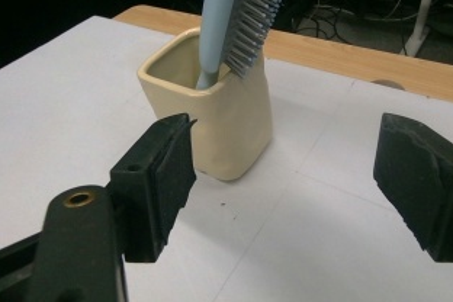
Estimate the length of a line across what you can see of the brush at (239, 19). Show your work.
Actual size ≈ 4.3 cm
Endpoints: (202, 12), (271, 26)
Apparent size = sqrt((271 - 202)^2 + (26 - 12)^2) = 70 px
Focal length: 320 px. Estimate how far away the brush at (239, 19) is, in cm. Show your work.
Depth = focal length * actual size / apparent size = 320 * 4.3 / 70 = 19.7 cm
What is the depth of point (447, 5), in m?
1.74
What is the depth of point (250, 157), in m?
0.28
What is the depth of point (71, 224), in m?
0.06
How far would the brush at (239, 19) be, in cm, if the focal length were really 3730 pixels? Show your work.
Depth = focal length * actual size / apparent size = 3730 * 4.3 / 70 = 229.1 cm
